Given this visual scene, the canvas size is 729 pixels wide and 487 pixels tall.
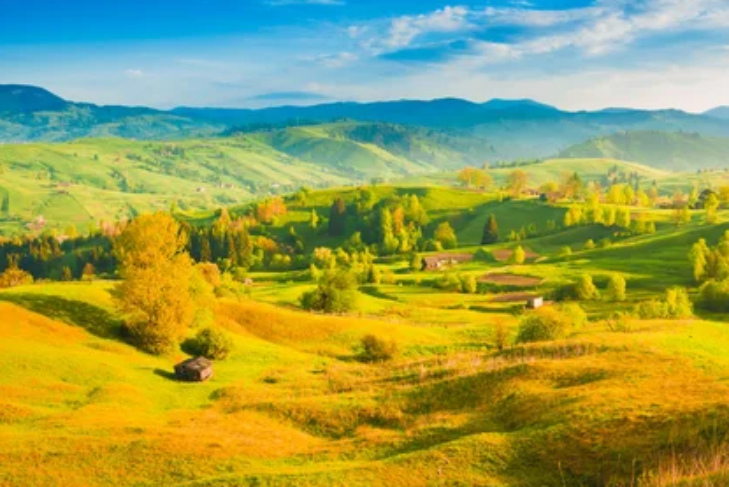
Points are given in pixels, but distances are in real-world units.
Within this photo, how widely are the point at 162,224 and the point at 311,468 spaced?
58890mm

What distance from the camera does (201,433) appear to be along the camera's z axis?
3891 centimetres

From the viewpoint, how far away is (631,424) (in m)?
28.0

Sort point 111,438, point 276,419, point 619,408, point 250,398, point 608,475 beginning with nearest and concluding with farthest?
point 608,475, point 619,408, point 111,438, point 276,419, point 250,398

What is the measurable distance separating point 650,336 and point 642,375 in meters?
12.9

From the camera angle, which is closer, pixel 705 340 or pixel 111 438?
pixel 111 438

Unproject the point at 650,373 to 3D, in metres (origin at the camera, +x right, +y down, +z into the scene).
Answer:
(20.73, 9.46, 38.58)

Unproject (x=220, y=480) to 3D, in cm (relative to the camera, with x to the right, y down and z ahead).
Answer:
(-685, 1151, 2799)

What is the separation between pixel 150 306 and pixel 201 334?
23.7 feet

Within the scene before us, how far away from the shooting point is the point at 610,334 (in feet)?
174

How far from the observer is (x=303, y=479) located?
1055 inches

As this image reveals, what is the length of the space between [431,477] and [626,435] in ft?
33.5

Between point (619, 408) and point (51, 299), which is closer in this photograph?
point (619, 408)

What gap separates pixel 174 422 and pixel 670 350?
1573 inches

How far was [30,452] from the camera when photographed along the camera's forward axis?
34607 millimetres

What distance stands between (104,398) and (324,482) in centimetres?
3419

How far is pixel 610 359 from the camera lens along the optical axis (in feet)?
141

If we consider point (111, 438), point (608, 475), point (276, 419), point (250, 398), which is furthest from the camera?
point (250, 398)

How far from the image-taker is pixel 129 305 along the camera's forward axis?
74.7m

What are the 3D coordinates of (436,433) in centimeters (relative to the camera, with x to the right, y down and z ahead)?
(456, 1183, 3454)

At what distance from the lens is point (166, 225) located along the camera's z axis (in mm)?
81177

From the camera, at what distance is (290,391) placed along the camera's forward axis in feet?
184

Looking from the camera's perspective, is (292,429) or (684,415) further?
(292,429)
